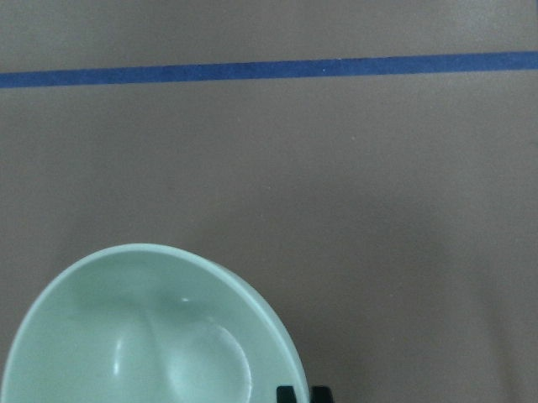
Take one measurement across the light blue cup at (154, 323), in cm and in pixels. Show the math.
True span ≈ 12.0 cm
Endpoints: (22, 323), (282, 323)
Span in pixels = 282 - 22 = 260 px
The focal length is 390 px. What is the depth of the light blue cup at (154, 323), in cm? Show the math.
Distance from the camera = focal length * true span / span in pixels = 390 * 12.0 / 260 = 18.0 cm
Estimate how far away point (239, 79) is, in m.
0.22
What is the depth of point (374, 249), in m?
0.20
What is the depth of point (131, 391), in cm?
19.8
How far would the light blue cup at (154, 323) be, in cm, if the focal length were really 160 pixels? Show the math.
Distance from the camera = focal length * true span / span in pixels = 160 * 12.0 / 260 = 7.4 cm
